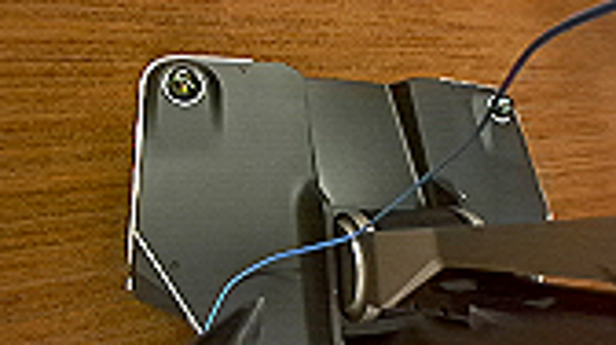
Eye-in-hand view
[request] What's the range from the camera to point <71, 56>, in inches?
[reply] Measured from the camera, point <71, 56> is 26.7 inches away.
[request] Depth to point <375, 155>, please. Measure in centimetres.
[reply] Measured from the camera, point <375, 155> is 55.3 centimetres away.
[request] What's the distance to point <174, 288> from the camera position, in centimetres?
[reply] Looking through the camera, point <174, 288> is about 37.9 centimetres away.
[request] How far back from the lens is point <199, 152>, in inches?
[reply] The camera is separated from point <199, 152> by 17.1 inches.
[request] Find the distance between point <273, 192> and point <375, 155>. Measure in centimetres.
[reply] distance from point <273, 192> to point <375, 155> is roughly 20.4 centimetres
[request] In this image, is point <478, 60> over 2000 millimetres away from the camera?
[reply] no
